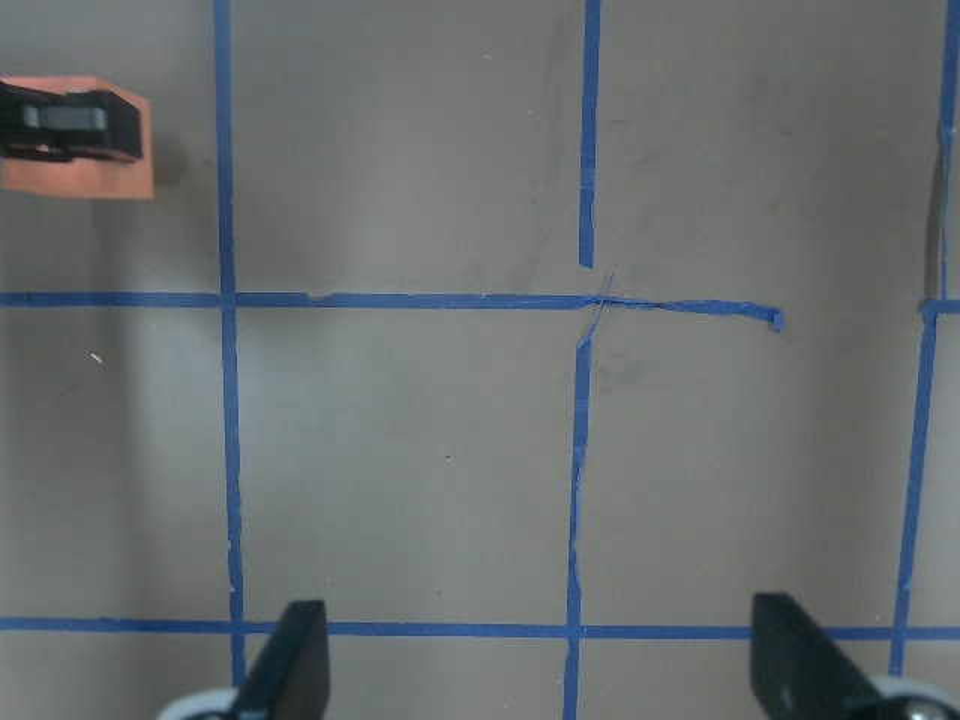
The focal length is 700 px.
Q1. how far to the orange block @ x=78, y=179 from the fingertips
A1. Around 39.7cm to the orange block @ x=78, y=179.

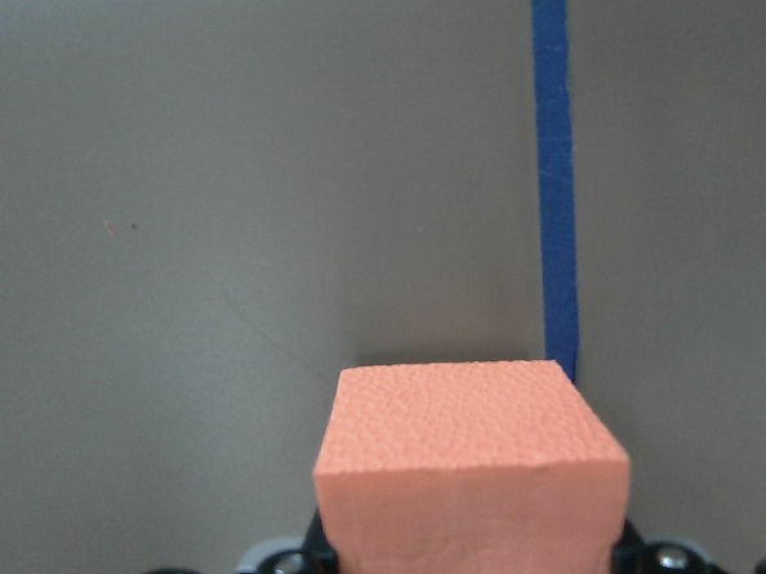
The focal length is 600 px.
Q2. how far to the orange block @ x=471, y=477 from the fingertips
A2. Around 4.6cm to the orange block @ x=471, y=477.

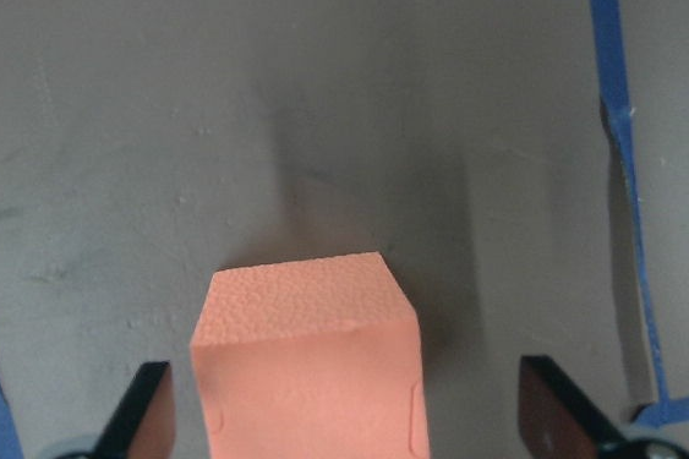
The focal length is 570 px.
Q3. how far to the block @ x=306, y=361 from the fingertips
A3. Around 1.4cm to the block @ x=306, y=361.

